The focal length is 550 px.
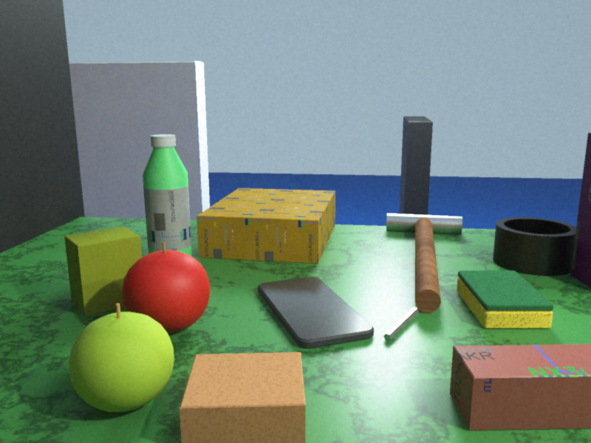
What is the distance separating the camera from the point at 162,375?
368 mm

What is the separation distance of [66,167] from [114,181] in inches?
38.40

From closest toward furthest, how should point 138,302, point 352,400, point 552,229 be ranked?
point 352,400 < point 138,302 < point 552,229

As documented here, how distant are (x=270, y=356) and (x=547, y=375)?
0.18 meters

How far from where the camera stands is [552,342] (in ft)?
1.56

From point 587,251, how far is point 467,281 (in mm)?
159

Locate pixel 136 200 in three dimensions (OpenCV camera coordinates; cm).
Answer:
(-53.5, -7.1, 183.8)

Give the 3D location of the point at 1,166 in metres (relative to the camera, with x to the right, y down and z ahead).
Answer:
(-0.394, -0.074, 0.732)

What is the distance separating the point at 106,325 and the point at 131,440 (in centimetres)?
7.5

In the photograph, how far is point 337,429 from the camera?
35.7cm

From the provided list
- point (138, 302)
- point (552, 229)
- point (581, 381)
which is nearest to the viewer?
point (581, 381)

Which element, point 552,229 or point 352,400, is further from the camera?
point 552,229

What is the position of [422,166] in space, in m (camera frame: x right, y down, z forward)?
(0.554, -0.239, 2.377)

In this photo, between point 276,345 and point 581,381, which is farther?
point 276,345

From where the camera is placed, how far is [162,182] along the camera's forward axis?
66.8cm

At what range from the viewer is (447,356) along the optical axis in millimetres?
451

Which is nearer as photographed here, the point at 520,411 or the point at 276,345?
the point at 520,411

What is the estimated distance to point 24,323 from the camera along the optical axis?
1.705 feet

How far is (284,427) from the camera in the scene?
13.21 inches

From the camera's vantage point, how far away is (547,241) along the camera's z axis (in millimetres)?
629

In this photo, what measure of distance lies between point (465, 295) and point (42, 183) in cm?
63.1

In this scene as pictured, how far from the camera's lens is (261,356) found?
391 millimetres

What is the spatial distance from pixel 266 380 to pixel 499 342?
229mm
